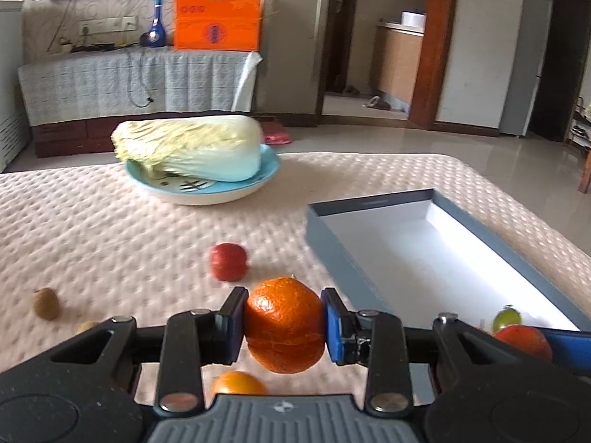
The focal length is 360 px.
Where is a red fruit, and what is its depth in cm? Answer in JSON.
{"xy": [229, 261], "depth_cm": 29.7}
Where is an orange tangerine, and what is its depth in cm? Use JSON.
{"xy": [285, 312], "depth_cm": 12.5}
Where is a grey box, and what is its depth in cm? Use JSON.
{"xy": [334, 262], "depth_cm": 31.3}
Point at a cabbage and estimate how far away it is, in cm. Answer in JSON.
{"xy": [191, 148], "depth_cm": 41.6}
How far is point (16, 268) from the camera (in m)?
0.276
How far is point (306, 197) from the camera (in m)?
0.452
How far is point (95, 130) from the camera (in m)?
1.577
